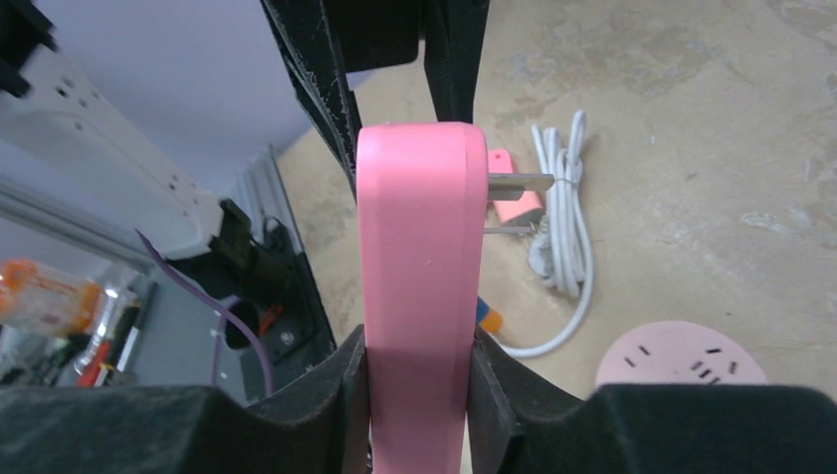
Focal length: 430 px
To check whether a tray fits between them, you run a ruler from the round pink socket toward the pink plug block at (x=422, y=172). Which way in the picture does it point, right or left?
Left

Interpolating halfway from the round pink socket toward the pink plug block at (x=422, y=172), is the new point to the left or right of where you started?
Left

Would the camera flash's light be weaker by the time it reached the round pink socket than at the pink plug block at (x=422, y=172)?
Yes

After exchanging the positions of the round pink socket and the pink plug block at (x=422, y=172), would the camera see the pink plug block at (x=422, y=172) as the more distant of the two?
Yes

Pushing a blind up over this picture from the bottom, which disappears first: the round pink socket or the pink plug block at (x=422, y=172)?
The round pink socket

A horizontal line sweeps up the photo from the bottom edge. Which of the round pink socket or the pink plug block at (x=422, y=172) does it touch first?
The round pink socket

